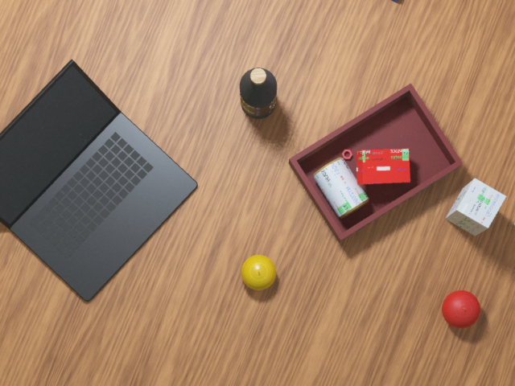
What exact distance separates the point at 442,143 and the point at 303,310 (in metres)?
0.453

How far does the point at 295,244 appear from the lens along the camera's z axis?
3.251 meters

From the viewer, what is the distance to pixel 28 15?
10.841ft

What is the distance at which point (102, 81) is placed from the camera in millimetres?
3289

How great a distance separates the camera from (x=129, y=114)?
3281mm

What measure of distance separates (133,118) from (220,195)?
0.248 metres

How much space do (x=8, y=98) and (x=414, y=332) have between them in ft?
3.256

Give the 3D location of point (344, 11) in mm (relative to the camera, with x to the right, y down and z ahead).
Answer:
(185, -389, 3304)

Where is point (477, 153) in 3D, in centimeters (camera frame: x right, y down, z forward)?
(46.7, -8.5, 327.1)

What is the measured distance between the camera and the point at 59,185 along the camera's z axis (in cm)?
325.3

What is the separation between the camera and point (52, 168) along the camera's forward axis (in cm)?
322.8

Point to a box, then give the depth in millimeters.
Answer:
(475, 207), 3067 millimeters

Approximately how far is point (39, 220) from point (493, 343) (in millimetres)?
989

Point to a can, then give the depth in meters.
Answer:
(340,187), 3.186 meters

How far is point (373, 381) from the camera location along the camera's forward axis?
3.219 metres

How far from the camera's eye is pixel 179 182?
128.07 inches
